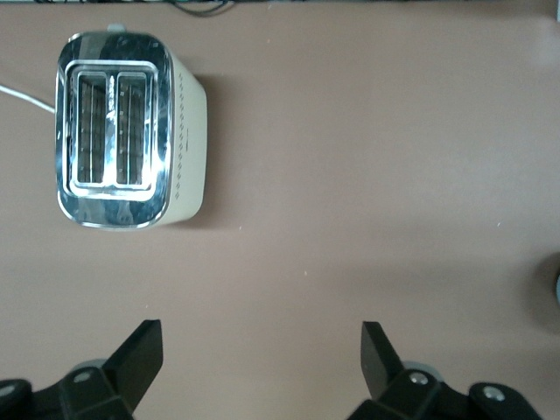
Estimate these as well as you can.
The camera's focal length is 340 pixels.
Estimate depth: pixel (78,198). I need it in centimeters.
It's 43.2 centimeters away.
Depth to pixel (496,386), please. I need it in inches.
About 3.9 inches.
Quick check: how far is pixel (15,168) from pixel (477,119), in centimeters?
It's about 82.9 centimeters.
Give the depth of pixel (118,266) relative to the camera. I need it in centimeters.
I'd estimate 61.6 centimeters.
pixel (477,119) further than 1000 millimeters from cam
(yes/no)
No.
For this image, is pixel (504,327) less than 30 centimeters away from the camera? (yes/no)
No.
